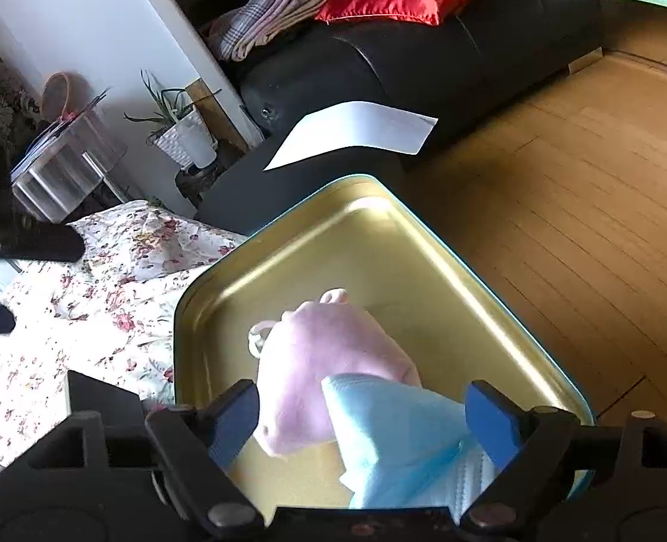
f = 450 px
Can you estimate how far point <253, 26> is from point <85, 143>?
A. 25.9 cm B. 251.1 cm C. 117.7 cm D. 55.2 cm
D.

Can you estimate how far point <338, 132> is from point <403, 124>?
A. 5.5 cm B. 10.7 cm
B.

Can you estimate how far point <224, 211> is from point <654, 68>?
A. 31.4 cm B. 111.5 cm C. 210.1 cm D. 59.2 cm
B.

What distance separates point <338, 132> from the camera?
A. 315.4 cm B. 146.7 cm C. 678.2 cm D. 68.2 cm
D.

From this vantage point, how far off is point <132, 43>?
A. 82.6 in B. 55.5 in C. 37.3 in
C.

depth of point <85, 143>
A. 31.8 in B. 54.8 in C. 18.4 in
A.

